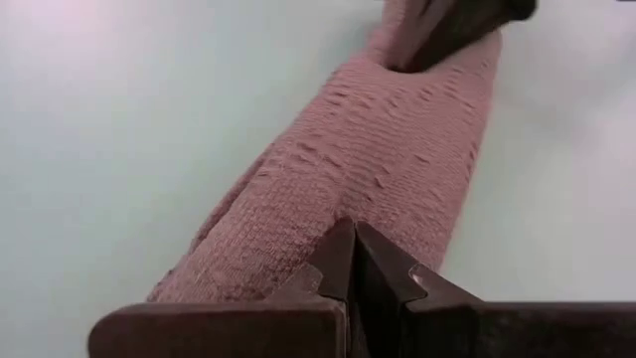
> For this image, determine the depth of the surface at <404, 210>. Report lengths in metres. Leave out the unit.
0.109
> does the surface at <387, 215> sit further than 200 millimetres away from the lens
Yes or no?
No.
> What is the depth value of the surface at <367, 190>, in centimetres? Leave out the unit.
11.0
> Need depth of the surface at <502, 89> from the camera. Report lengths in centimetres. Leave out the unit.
16.4
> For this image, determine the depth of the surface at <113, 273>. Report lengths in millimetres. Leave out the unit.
119
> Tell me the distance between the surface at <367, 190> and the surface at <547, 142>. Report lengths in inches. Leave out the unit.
4.2
